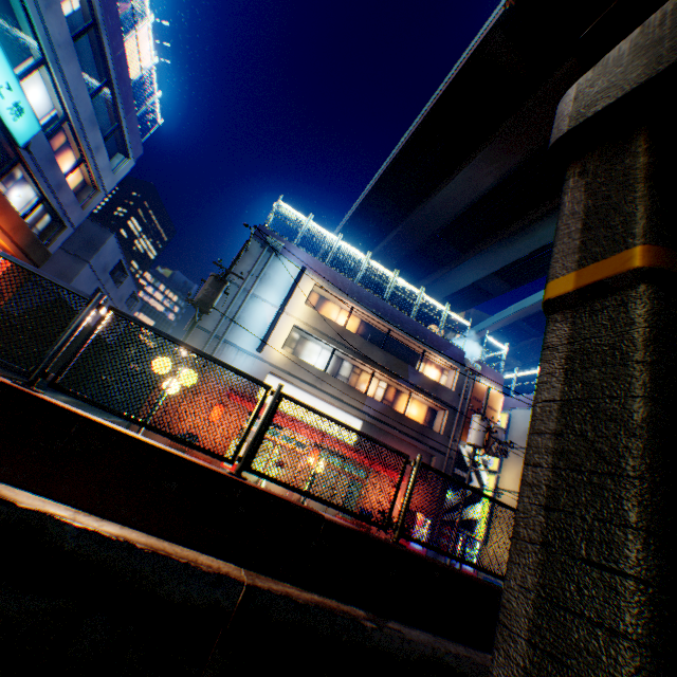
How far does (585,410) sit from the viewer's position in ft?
12.1

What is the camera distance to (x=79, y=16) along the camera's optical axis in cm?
1415

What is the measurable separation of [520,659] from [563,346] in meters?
3.33

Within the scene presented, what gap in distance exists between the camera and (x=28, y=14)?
11727 mm

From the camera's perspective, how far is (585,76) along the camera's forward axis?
5973 millimetres

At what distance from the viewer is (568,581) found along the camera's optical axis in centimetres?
305

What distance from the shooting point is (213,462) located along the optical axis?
15.8 metres

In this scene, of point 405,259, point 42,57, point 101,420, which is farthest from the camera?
point 405,259

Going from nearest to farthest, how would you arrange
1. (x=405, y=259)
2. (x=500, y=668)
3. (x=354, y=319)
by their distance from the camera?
(x=500, y=668) → (x=354, y=319) → (x=405, y=259)

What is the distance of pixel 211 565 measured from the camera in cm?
335

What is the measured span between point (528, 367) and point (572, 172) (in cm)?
4484

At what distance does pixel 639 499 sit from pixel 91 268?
31.6 m

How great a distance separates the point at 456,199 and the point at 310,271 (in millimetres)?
14486

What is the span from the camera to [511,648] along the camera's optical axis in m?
3.18

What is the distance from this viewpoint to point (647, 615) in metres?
2.56

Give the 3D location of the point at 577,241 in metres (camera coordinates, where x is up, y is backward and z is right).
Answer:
(1.40, -4.89, 3.45)

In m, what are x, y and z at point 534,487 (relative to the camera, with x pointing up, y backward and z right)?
(-1.65, -3.76, 2.18)

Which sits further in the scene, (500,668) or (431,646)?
(431,646)

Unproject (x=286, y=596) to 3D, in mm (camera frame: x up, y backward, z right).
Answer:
(-2629, -3455, -534)

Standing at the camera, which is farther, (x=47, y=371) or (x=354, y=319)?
(x=354, y=319)

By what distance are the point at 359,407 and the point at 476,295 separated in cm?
2545

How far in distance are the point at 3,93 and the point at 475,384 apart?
26.5 meters

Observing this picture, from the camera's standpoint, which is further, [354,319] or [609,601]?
[354,319]
